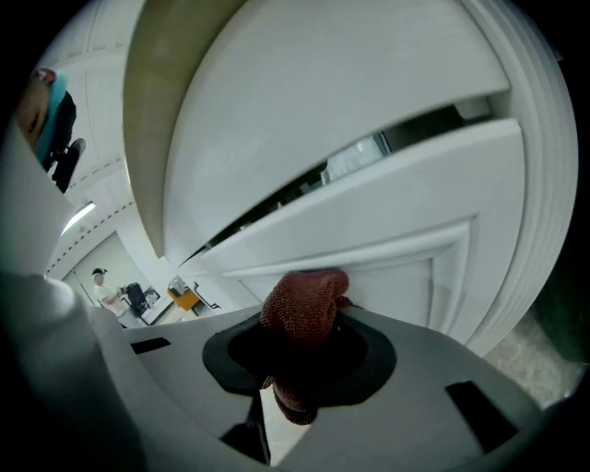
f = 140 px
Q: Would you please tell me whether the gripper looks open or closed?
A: The gripper seems to be closed on something, though its jaws are hard to make out.
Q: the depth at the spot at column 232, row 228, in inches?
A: 4.1 inches.
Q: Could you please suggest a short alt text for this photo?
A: Fisheye view of white furniture and cloth
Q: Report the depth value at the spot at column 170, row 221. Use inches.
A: 6.9 inches.
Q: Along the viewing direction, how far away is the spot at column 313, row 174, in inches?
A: 2.1 inches.
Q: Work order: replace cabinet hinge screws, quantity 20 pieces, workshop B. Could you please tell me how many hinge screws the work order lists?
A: The work order lists 20 hinge screws.
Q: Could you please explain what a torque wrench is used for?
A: A torque wrench is used to tighten a bolt or nut to a specific torque.
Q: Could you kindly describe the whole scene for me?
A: This is a tilted fisheye view of a white piece of furniture with a panelled front and a dark gap above it. A bunched, dark reddish-brown textured cloth is in the foreground, with grey and black parts of the device around it. In the background on the left, there is a bright room with a ceiling light and a person in a white top.
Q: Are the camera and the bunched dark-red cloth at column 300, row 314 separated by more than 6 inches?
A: No.
